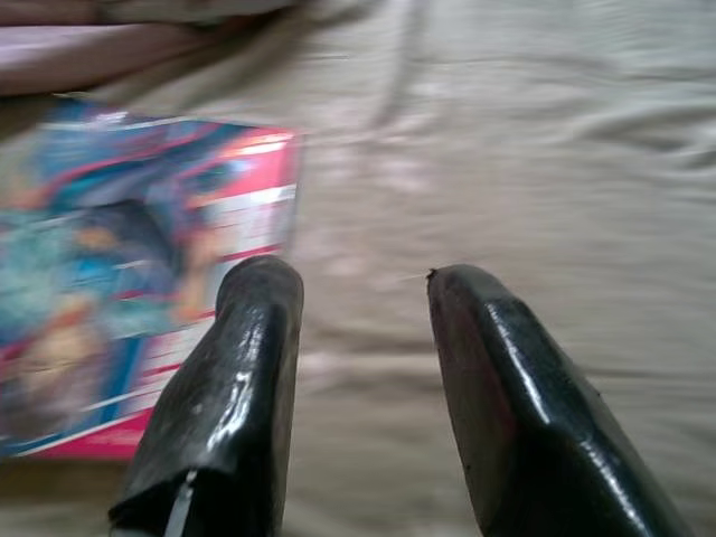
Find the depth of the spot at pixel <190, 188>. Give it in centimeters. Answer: about 27.5 centimeters
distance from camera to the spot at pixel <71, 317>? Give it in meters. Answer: about 0.226 meters
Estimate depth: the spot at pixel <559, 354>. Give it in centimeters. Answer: about 6.5 centimeters
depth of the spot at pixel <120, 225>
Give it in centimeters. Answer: about 25.6 centimeters
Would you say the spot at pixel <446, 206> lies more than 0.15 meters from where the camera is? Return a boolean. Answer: true
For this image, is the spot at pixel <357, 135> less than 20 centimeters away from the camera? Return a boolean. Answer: false
